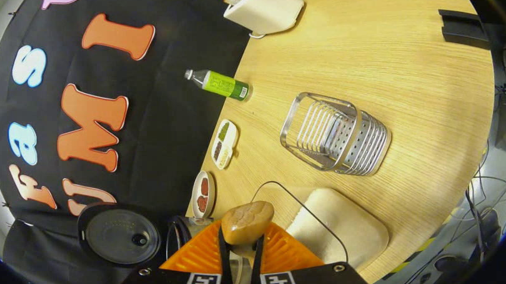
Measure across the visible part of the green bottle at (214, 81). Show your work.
Real size ≈ 20.2 cm
Edges: (185, 72), (249, 93)
Apparent size = √((249 − 185)² + (93 − 72)²) = 67 px
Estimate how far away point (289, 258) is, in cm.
8.4
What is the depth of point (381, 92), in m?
0.22
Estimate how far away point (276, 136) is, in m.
0.44
